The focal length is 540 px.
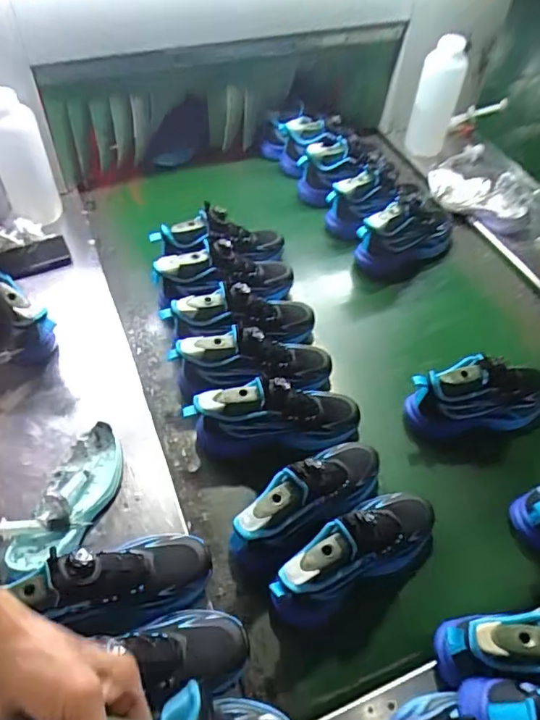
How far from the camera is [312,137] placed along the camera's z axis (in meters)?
1.19

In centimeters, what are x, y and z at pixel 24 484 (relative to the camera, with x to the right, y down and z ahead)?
(-34.6, 17.5, 75.7)

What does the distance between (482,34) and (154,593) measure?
1.31m

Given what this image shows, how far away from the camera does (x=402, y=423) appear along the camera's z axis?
2.900 ft

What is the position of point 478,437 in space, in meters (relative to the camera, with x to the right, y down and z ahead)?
(0.361, 0.134, 0.926)

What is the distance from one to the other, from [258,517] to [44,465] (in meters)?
0.34

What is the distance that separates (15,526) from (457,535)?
0.61 m

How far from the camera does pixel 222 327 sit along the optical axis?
861mm

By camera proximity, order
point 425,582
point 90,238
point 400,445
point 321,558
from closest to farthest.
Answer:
point 321,558
point 425,582
point 400,445
point 90,238

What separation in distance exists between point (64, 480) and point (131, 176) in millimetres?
782

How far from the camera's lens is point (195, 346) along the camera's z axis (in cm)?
81.1

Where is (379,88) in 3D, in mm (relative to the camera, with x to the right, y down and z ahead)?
(254, -629, 1240)

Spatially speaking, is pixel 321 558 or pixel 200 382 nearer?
pixel 321 558

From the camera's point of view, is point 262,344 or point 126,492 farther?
point 262,344

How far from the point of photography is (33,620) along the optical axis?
0.34 meters

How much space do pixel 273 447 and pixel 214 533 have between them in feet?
0.52

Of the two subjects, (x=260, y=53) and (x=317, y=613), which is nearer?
(x=317, y=613)

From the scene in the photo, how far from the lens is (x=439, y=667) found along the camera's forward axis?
0.61 metres

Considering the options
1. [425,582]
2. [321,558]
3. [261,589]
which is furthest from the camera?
[425,582]

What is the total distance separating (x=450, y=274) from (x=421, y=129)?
0.43m

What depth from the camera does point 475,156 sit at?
125.0 centimetres

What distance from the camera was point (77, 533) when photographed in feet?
2.25

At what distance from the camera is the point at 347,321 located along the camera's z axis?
98.7 centimetres
